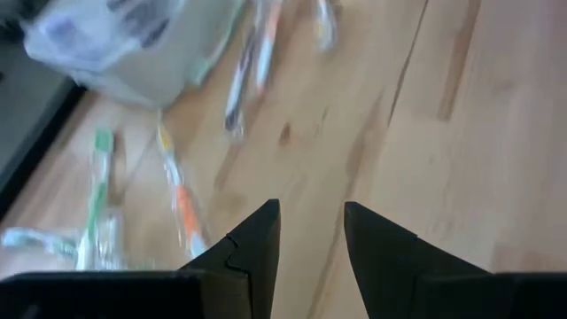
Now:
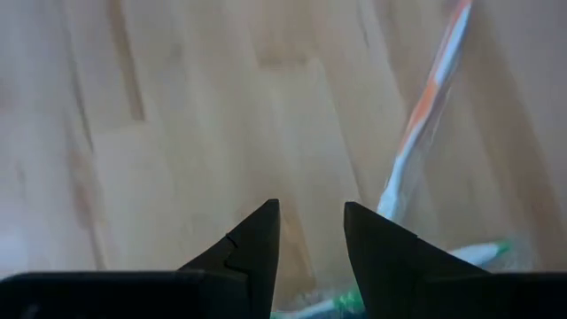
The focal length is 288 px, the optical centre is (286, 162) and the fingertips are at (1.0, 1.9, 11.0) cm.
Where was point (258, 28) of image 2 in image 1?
out of view
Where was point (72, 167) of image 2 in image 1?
[366, 127]
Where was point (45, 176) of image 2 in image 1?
[341, 123]
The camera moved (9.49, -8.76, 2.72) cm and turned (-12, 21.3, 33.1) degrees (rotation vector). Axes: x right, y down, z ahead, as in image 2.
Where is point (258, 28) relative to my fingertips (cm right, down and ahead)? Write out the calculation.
Match in image 1: out of view, so can't triangulate
Depth by eye ≈ 20.3 cm
Right of the camera = (x − centre x) × depth ÷ focal length = (258 − 286) × 20.3 ÷ 288 = -2.0 cm
Down from the camera = (y − centre y) × depth ÷ focal length = (28 − 162) × 20.3 ÷ 288 = -9.4 cm
Offset = (right, down, depth) − fingertips = (-2.0, -9.4, 20.3) − (1.0, 1.9, 11.0) = (-3.0, -11.3, 9.3) cm
Between the fingers? no
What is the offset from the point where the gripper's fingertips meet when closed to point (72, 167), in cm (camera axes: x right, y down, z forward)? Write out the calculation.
Match in image 1: (366, 127)
Lens distortion: small
With the camera's turn undone = (366, 127) rotated by (12, -21.3, -33.1) degrees = (213, 58)
Shift in x = 213 − 72 = 141 px
Pixels from centre = 213 − 286 = -73 px
Depth = (focal length × move right − pixels from centre × move ahead) ÷ shift = (288 × 9.49 − (-73) × 2.72) ÷ 141 = (2733.12 − (-198.56)) ÷ 141 = 2931.68 ÷ 141 = 20.8 cm
Right of the camera ≈ -15.7 cm
Down from the camera ≈ 0.4 cm
Offset = (right, down, depth) − fingertips = (-15.7, 0.4, 20.8) − (1.0, 1.9, 11.0) = (-16.7, -1.5, 9.8) cm
Between the fingers? no
